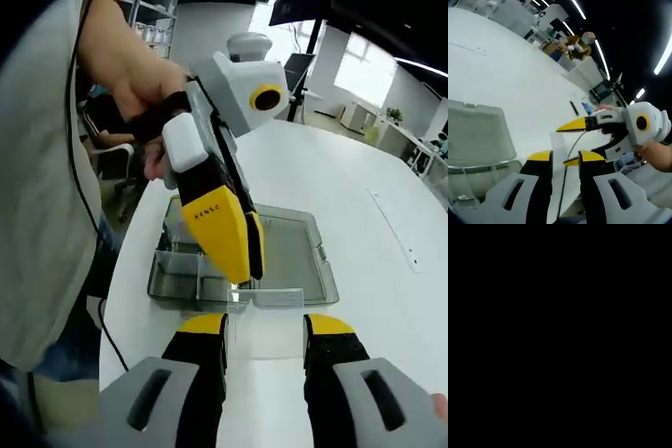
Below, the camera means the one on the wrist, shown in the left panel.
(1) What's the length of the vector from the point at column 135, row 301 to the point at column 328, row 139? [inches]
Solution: Close to 33.6 in.
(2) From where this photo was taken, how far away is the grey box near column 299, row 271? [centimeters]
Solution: About 26.0 cm from the camera.
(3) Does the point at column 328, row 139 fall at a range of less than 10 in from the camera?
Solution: no
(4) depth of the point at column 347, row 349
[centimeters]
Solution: Somewhere near 5.7 cm.
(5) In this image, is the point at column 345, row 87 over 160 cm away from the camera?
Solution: yes
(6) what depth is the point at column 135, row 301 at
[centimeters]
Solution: Around 23.1 cm.
